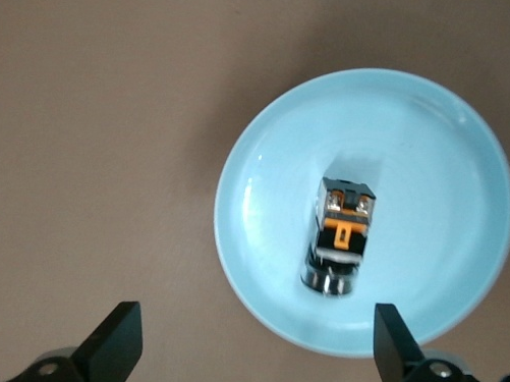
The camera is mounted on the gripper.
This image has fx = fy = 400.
How far is the orange switch at [341, 233] from me, looking through this camera (m)?
about 0.227 metres

The orange switch at [341, 233] sideways from the fingers: how far (m)?
0.044 metres right

Operator here: in the gripper camera, should I jog up or down to aim at the orange switch at [341, 233]?
up

